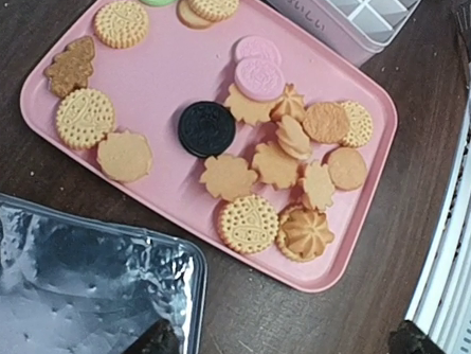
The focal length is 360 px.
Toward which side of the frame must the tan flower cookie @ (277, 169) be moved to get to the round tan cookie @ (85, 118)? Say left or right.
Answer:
left
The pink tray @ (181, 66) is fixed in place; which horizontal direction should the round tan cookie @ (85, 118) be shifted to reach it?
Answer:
right
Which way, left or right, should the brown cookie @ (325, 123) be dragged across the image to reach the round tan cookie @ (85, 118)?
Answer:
left
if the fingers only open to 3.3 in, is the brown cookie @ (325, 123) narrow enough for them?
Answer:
yes
